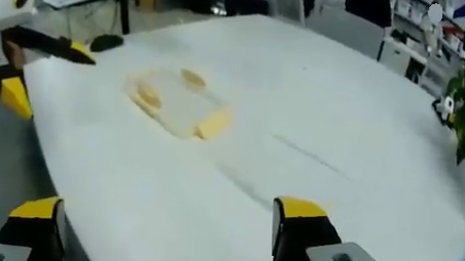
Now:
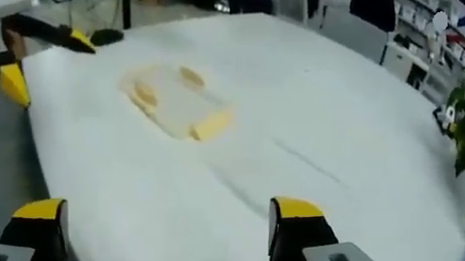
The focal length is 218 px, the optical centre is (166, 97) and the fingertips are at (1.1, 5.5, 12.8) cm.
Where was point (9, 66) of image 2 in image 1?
[11, 79]
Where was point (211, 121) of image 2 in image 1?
[212, 120]
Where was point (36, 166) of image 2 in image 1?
[44, 174]
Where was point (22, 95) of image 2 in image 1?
[24, 108]
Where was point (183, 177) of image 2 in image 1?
[189, 175]
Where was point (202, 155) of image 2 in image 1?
[206, 153]
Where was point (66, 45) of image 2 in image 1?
[65, 57]
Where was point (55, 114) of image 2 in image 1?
[58, 122]
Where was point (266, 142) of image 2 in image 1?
[267, 139]
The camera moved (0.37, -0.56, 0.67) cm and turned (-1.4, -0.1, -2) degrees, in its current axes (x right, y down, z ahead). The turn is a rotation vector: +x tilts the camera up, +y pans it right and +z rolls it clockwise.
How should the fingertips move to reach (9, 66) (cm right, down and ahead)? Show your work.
In image 1: (11, 79)
Lens distortion: too large to triangulate
Depth ≈ 18.3 cm
Right of the camera ≈ -16.3 cm
Down from the camera ≈ -3.3 cm
From the fingertips = (right, down, depth) − fingertips = (-16.3, -3.3, 18.3) − (1.1, 5.5, 12.8) = (-17.4, -8.8, 5.5) cm
Between the fingers? no
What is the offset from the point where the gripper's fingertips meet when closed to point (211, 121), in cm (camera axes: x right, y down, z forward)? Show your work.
In image 1: (212, 120)
Lens distortion: small
Corrected for the turn = (212, 120) rotated by (1.4, 0.1, 2) degrees = (212, 116)
Shift in y = 116 − 121 = -5 px, too small to triangulate
Depth ≈ 30.5 cm
Right of the camera = (x − centre x) × depth ÷ focal length = (211 − 166) × 30.5 ÷ 218 = 6.3 cm
Down from the camera = (y − centre y) × depth ÷ focal length = (121 − 97) × 30.5 ÷ 218 = 3.4 cm
From the fingertips = (right, down, depth) − fingertips = (6.3, 3.4, 30.5) − (1.1, 5.5, 12.8) = (5.2, -2.1, 17.7) cm
Between the fingers? no
